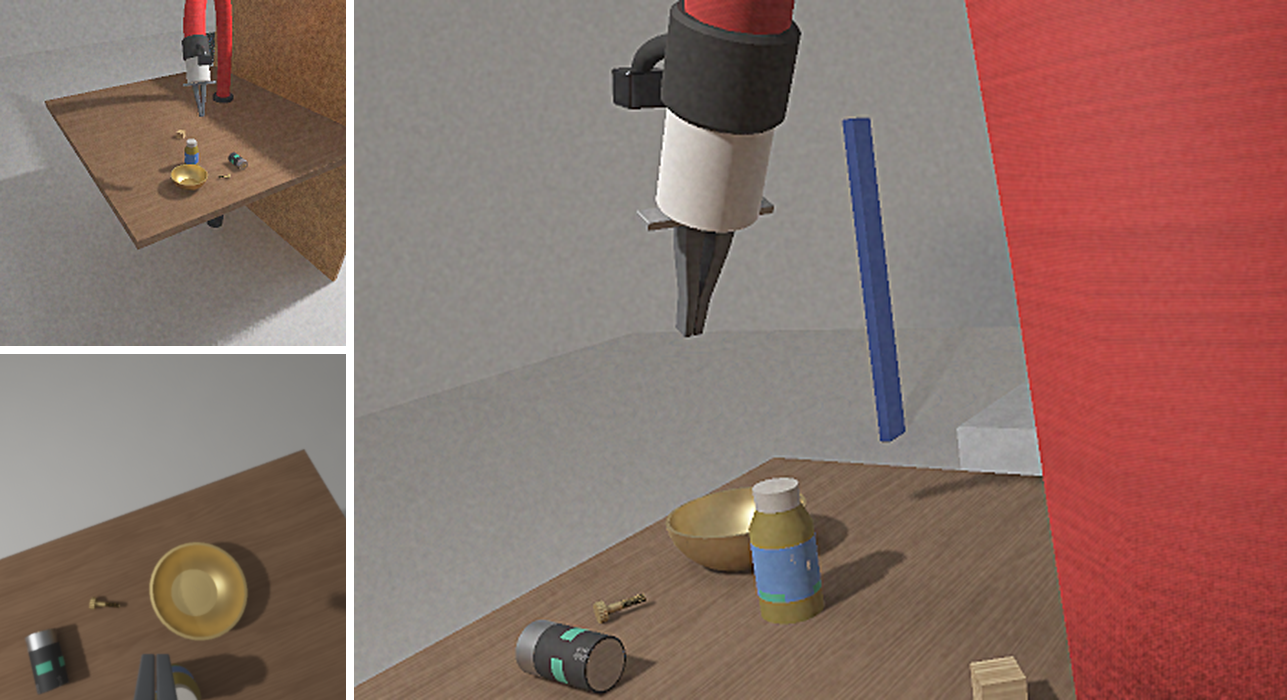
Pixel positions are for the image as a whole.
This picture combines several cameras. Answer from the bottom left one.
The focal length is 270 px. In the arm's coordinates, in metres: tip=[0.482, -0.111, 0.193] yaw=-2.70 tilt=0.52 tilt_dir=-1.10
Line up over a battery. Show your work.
Battery: at (46, 660)
Where the gripper would land: (158, 638)
Offset right in the picture ≈ -0.118 m
Offset up in the picture ≈ -0.020 m
Picture right, in the arm's axes = (cos(yaw), sin(yaw)) = (cos(-2.70), sin(-2.70)) = (-0.904, -0.427)
Picture up, in the arm's axes = (-sin(yaw), cos(yaw)) = (0.427, -0.904)
Move = offset right × picture right + offset up × picture up = -0.118 × (-0.904, -0.427) + (-0.020) × (0.427, -0.904) = (0.098, 0.068) m
New position = tip + move = (0.482, -0.111) + (0.098, 0.068) = (0.580, -0.043) m
Distance to move = √(0.098² + 0.068²) = 0.119 m
Lined up before moving (within 0.02 m)? 0.119 ≥ 0.02, so no
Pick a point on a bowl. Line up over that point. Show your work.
Bowl: at (198, 591)
Where the gripper would land: (158, 638)
Offset right in the picture ≈ 0.049 m
Offset up in the picture ≈ 0.055 m
Picture right, in the arm's axes = (cos(yaw), sin(yaw)) = (cos(-2.70), sin(-2.70)) = (-0.904, -0.427)
Picture up, in the arm's axes = (-sin(yaw), cos(yaw)) = (0.427, -0.904)
Move = offset right × picture right + offset up × picture up = 0.049 × (-0.904, -0.427) + 0.055 × (0.427, -0.904) = (-0.021, -0.071) m
New position = tip + move = (0.482, -0.111) + (-0.021, -0.071) = (0.461, -0.182) m
Distance to move = √((-0.021)² + (-0.071)²) = 0.074 m
Lined up before moving (within 0.02 m)? 0.074 ≥ 0.02, so no
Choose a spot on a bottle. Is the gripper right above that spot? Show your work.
Bottle: at (185, 693)
Where the gripper would land: (158, 638)
Offset right in the picture ≈ 0.024 m
Offset up in the picture ≈ -0.038 m
Picture right, in the arm's axes = (cos(yaw), sin(yaw)) = (cos(-2.70), sin(-2.70)) = (-0.904, -0.427)
Picture up, in the arm's axes = (-sin(yaw), cos(yaw)) = (0.427, -0.904)
Move = offset right × picture right + offset up × picture up = 0.024 × (-0.904, -0.427) + (-0.038) × (0.427, -0.904) = (-0.038, 0.024) m
New position = tip + move = (0.482, -0.111) + (-0.038, 0.024) = (0.444, -0.087) m
Distance to move = √((-0.038)² + 0.024²) = 0.045 m
Lined up (within 0.02 m)? 0.045 ≥ 0.02, so no
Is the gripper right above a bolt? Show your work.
Bolt: at (101, 604)
Where the gripper would land: (158, 638)
Offset right in the picture ≈ -0.067 m
Offset up in the picture ≈ 0.039 m
Picture right, in the arm's axes = (cos(yaw), sin(yaw)) = (cos(-2.70), sin(-2.70)) = (-0.904, -0.427)
Picture up, in the arm's axes = (-sin(yaw), cos(yaw)) = (0.427, -0.904)
Move = offset right × picture right + offset up × picture up = -0.067 × (-0.904, -0.427) + 0.039 × (0.427, -0.904) = (0.077, -0.007) m
New position = tip + move = (0.482, -0.111) + (0.077, -0.007) = (0.559, -0.118) m
Distance to move = √(0.077² + (-0.007)²) = 0.077 m
Lined up (within 0.02 m)? 0.077 ≥ 0.02, so no
